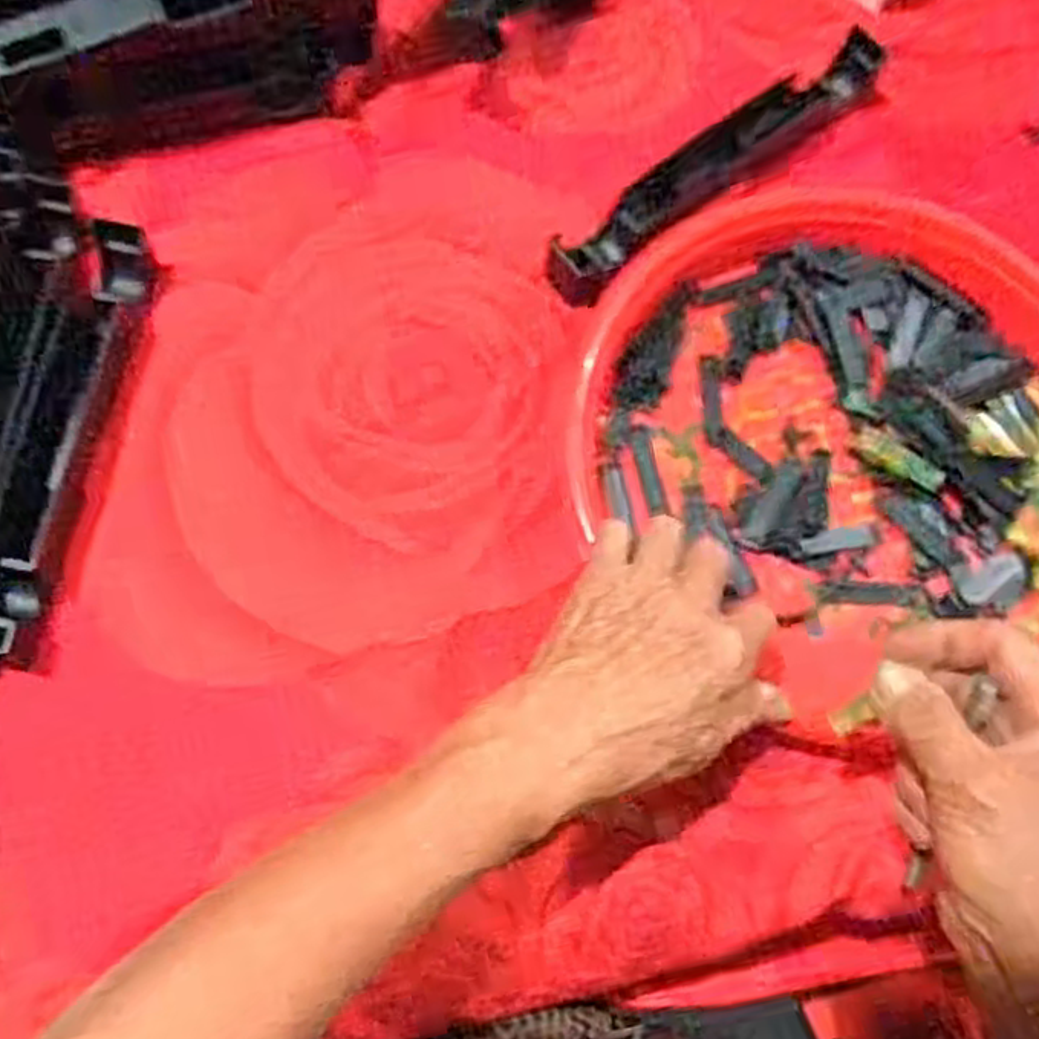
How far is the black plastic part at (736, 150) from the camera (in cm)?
48.5
